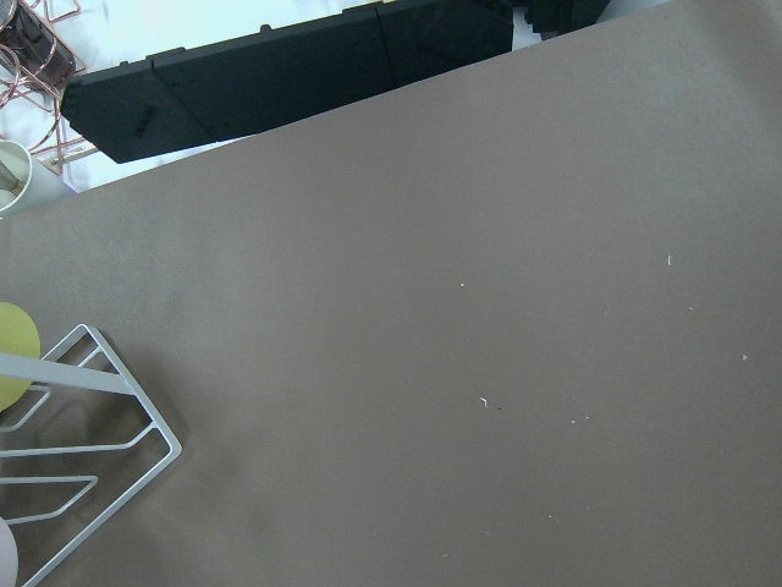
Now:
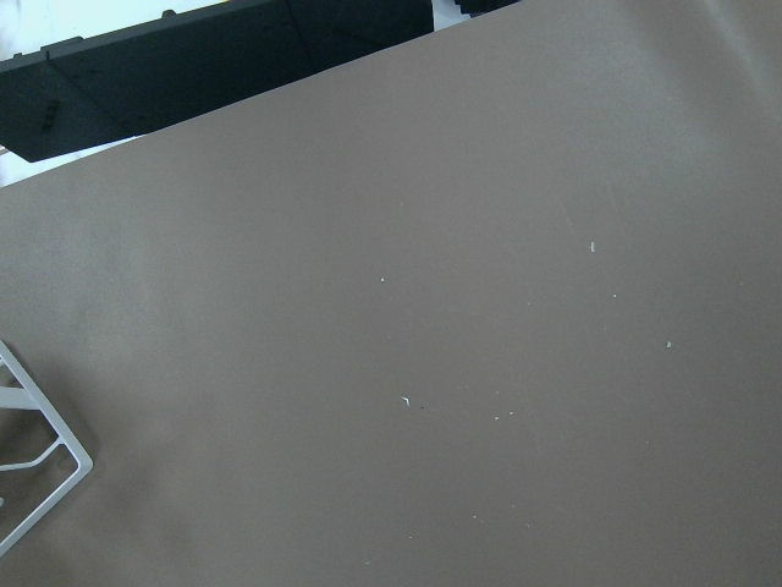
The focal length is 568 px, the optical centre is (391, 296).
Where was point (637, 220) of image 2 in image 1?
[713, 236]
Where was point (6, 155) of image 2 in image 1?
[95, 155]
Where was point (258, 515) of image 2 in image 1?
[339, 505]
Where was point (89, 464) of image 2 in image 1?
[179, 449]
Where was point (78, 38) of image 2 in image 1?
[181, 49]
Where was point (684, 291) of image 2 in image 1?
[760, 306]
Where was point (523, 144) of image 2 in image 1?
[601, 160]
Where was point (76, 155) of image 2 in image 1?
[164, 159]
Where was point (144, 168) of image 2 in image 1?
[235, 172]
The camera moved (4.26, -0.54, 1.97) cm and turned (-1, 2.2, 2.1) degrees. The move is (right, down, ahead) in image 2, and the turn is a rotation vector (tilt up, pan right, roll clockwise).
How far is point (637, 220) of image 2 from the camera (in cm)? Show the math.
In image 1: (713, 236)
Lens distortion: small
Without the rotation = (713, 236) rotated by (1, -2.2, -2.1) degrees = (683, 216)
Disparity in x = 683 - 637 = 46 px
Pixels from centre = 683 - 391 = 292 px
Depth = (focal length × move right - pixels from centre × move ahead) / disparity = (568 × 4.26 - 292 × 1.97) / 46 = (2419.68 - 575.24) / 46 = 1844.44 / 46 = 40.1 cm
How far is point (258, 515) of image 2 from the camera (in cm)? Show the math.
In image 1: (339, 505)
Lens distortion: small
Without the rotation = (339, 505) rotated by (1, -2.2, -2.1) degrees = (325, 497)
Disparity in x = 325 - 258 = 67 px
Pixels from centre = 325 - 391 = -66 px
Depth = (focal length × move right - pixels from centre × move ahead) / disparity = (568 × 4.26 - (-66) × 1.97) / 67 = (2419.68 - (-130.02)) / 67 = 2549.7 / 67 = 38.1 cm
